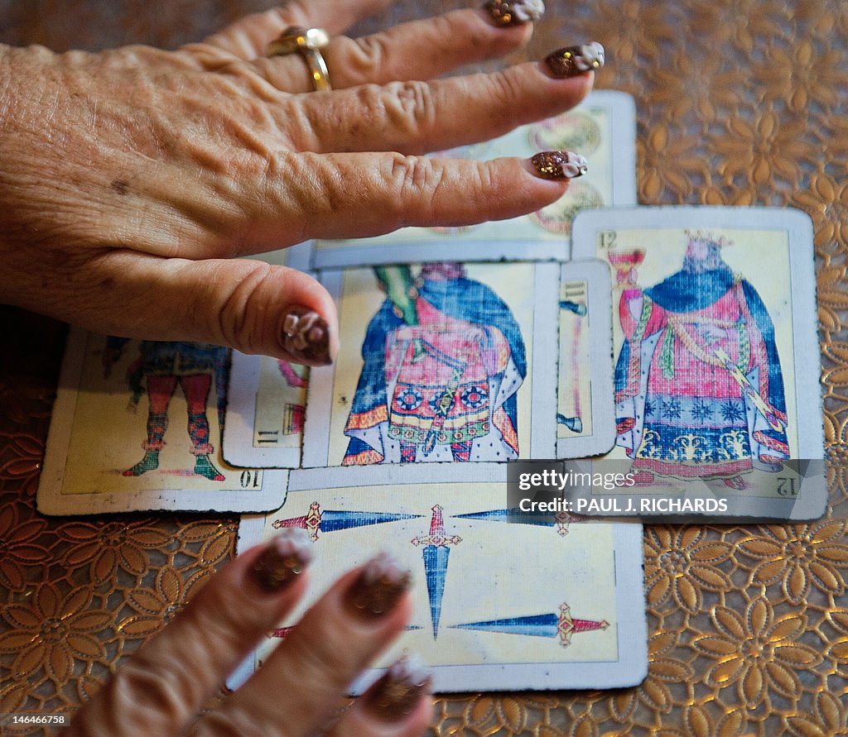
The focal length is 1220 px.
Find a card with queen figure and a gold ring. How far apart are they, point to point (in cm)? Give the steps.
Card with queen figure: pixel (714, 355), depth ~ 29.5 cm
Gold ring: pixel (306, 50), depth ~ 33.2 cm
Offset across the image ~ 13.2 cm
Depth offset = 33.2 - 29.5 = 3.7 cm
Straight-line distance = sqrt(offset across the image**2 + depth offset**2) = sqrt(13.2**2 + 3.7**2) = 13.7 cm
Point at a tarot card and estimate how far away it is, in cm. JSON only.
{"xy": [480, 585], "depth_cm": 27.5}
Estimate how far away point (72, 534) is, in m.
0.288
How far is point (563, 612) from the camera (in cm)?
27.1
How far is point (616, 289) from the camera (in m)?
0.306
